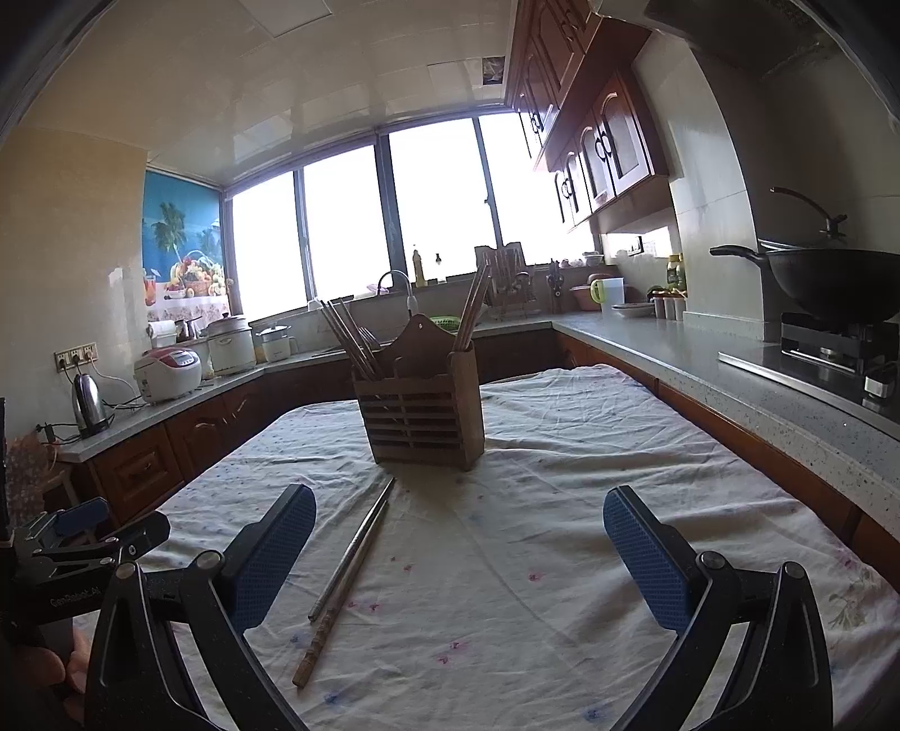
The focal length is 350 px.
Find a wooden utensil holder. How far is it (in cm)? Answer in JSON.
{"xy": [417, 420], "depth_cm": 39.0}
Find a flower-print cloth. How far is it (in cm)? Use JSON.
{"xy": [495, 608], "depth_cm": 18.5}
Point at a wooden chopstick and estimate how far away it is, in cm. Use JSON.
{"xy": [316, 645], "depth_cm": 15.7}
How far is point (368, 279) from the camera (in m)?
2.02
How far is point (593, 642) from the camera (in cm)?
14.0
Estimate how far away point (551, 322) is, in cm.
134.0
